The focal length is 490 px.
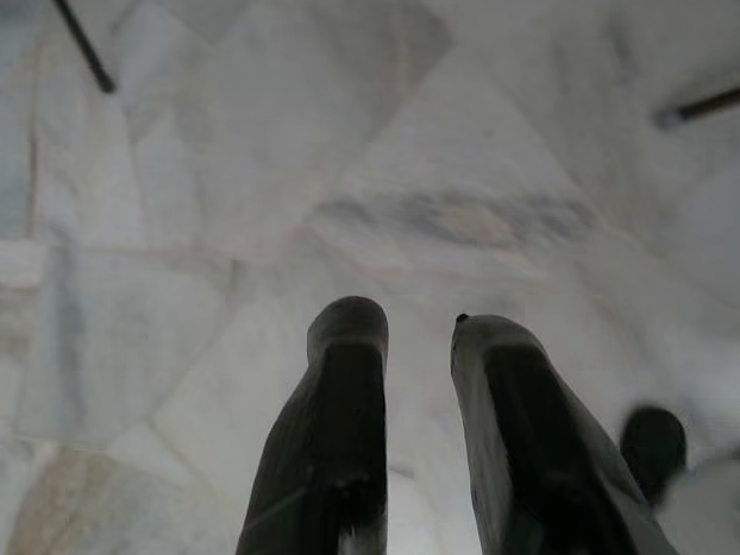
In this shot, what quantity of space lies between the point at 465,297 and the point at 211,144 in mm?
492

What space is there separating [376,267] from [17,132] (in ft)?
2.348

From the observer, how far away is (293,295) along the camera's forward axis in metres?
0.708

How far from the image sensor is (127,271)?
2.576ft

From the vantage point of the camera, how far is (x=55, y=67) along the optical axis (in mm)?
878

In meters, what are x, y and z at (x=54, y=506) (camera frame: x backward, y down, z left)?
(-0.739, 0.347, 0.477)

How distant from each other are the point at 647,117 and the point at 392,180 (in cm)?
36.6

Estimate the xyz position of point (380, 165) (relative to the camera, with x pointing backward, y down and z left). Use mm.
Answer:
(-725, -167, -16)

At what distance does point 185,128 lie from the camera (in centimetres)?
82.6

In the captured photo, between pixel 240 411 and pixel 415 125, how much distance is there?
0.495 m

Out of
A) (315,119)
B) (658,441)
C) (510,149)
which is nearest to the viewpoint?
(658,441)

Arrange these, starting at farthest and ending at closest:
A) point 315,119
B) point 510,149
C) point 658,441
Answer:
point 315,119 → point 510,149 → point 658,441

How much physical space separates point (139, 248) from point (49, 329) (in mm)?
200

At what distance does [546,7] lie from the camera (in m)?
0.764

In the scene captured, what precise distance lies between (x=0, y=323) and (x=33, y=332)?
0.238 feet

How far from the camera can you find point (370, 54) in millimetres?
804

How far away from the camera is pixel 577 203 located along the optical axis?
65.2cm

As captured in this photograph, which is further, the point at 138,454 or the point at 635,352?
the point at 138,454

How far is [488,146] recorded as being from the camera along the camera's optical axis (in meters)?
0.691

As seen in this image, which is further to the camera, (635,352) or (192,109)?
(192,109)

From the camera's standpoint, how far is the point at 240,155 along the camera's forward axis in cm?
79.5

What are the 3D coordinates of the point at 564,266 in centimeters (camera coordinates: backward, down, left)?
(-64.4, -1.5, -26.0)

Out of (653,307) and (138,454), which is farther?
(138,454)
